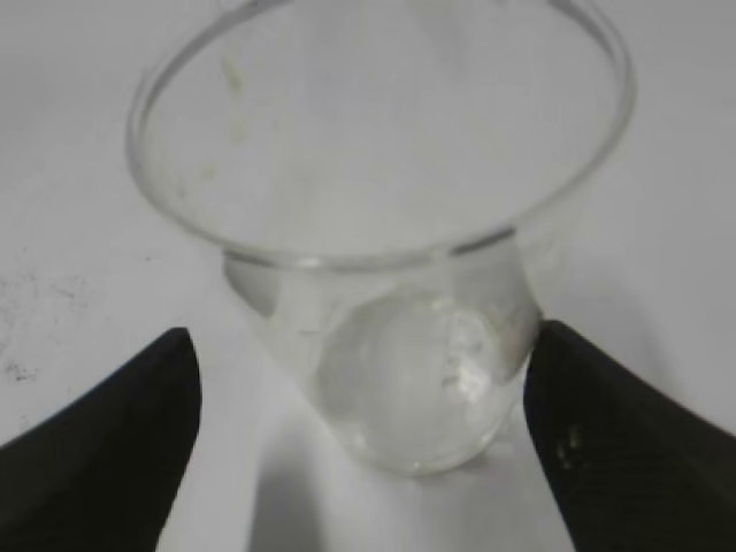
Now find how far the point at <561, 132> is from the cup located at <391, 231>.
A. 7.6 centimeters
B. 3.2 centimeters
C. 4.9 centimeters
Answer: A
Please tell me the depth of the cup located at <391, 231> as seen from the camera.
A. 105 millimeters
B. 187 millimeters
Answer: B
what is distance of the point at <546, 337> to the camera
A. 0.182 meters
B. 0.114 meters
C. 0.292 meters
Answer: B
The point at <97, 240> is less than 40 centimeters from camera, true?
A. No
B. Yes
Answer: B
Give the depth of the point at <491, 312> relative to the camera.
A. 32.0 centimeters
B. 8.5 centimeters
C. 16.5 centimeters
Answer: C
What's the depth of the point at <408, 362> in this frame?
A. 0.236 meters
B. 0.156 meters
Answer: B
